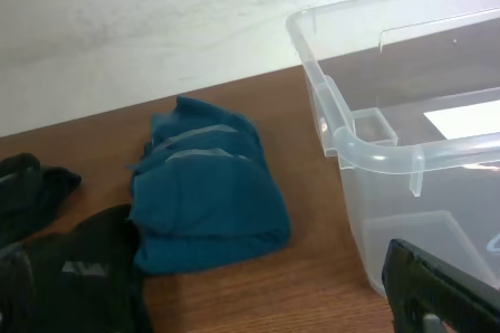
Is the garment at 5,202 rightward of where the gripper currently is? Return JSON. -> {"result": false}
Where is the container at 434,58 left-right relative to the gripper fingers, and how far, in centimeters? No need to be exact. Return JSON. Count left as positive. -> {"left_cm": -25}
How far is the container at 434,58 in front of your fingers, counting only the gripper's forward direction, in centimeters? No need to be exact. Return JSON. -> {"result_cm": 33}
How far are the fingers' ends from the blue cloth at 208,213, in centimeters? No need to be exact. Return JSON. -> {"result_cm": 18}
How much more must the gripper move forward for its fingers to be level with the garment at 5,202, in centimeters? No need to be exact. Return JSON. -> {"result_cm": 25}
